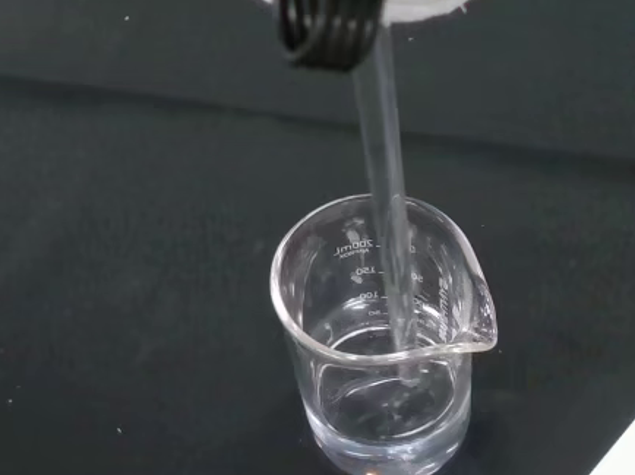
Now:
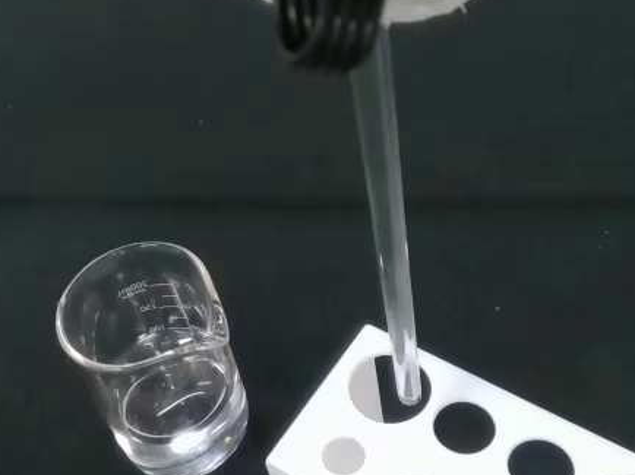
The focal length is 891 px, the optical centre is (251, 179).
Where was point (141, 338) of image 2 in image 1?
[351, 301]
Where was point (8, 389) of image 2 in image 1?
[174, 332]
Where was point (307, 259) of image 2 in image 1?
[546, 228]
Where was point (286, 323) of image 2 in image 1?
[517, 306]
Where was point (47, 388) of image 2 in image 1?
[220, 338]
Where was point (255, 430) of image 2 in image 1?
[477, 436]
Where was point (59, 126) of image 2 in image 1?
[241, 26]
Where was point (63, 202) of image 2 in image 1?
[244, 117]
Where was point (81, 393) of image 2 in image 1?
[260, 352]
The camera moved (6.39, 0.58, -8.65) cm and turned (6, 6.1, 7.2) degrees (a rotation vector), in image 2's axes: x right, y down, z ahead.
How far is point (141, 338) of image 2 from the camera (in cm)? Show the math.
Same point in image 1: (351, 301)
Lens distortion: small
Without the rotation = (351, 301) rotated by (-6, -6.1, -7.2) degrees = (277, 389)
Disparity in x = 277 - 141 = 136 px
Pixels from centre = 277 - 251 = 26 px
Depth = (focal length · move right - pixels from centre · move ahead) / disparity = (891 · 6.39 - 26 · (-8.65)) / 136 = (5693.49 - (-224.9)) / 136 = 5918.39 / 136 = 43.5 cm
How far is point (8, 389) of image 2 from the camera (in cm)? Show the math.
Same point in image 1: (174, 332)
Lens distortion: small
Without the rotation = (174, 332) rotated by (-6, -6.1, -7.2) degrees = (101, 448)
Disparity in x = 101 - 8 = 93 px
Pixels from centre = 101 - 251 = -150 px
Depth = (focal length · move right - pixels from centre · move ahead) / disparity = (891 · 6.39 - (-150) · (-8.65)) / 93 = (5693.49 - 1297.5) / 93 = 4395.99 / 93 = 47.3 cm
